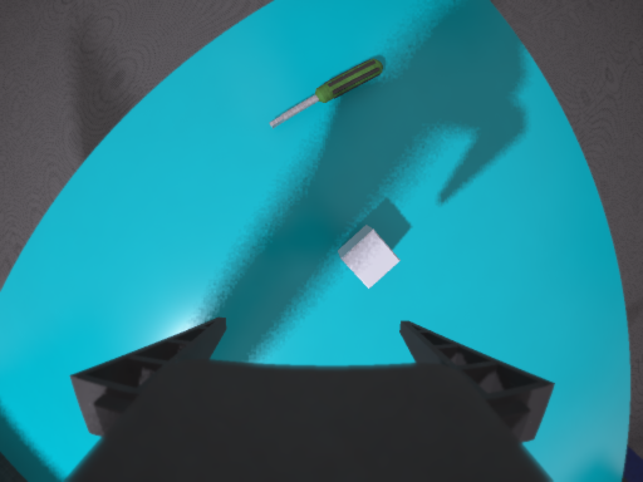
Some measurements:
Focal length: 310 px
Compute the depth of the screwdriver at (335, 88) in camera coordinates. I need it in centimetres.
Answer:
19.0 centimetres.
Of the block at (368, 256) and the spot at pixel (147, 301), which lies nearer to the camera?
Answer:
The block at (368, 256).
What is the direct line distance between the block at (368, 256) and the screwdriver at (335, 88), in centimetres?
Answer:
11.4 centimetres.
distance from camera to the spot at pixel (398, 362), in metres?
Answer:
0.237 metres.
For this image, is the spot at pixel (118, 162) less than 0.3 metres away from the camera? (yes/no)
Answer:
Yes.
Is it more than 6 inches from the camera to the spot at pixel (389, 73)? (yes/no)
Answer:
Yes.
